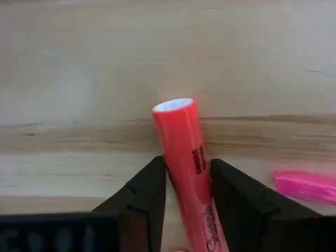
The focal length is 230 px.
How far away from the viewer does the red marker at (182, 150) sit? (in cm)

approx. 9.2 cm

How far left or right of the fingertips is the red marker at (182, 150)? (in cm)

left: 0.5 cm

